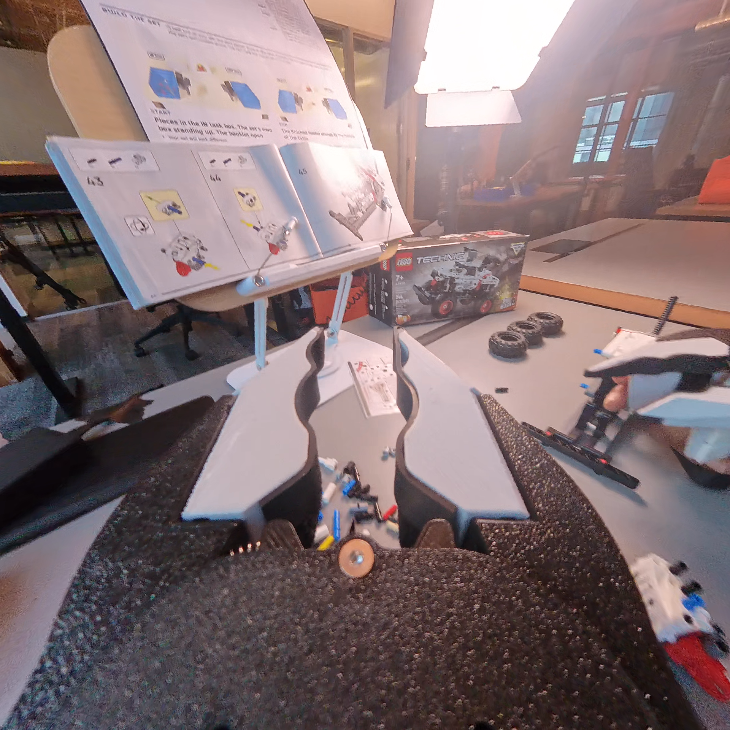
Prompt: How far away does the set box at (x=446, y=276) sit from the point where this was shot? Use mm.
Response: 553 mm

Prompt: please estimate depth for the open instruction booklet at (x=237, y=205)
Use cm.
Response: 30.2 cm

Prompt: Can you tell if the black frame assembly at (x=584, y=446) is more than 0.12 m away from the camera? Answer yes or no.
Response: yes

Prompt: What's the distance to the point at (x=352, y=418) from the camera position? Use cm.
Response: 37.0 cm

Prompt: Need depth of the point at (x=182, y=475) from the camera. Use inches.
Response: 2.8 in

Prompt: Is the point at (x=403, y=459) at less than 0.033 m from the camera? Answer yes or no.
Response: no

